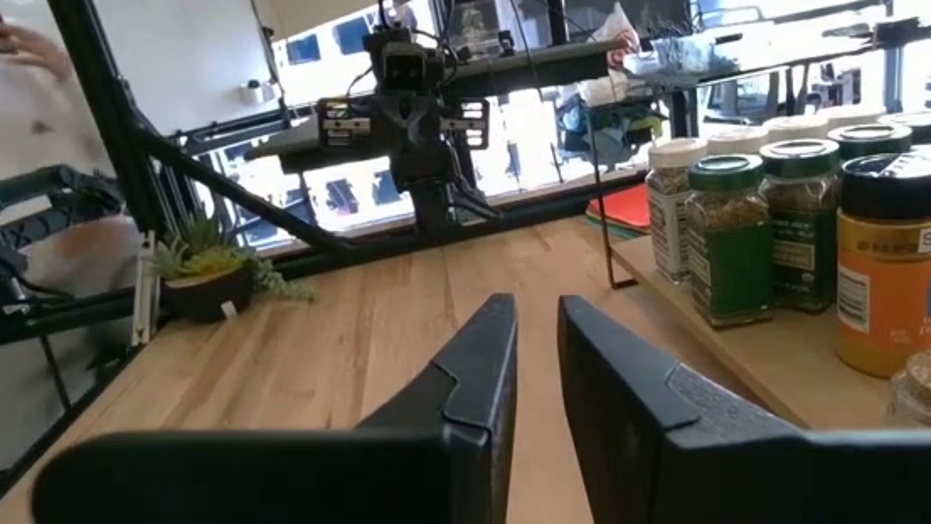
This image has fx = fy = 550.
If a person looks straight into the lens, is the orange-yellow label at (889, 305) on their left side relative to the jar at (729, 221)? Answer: yes
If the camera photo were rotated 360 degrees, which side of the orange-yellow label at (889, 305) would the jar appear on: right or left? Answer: left
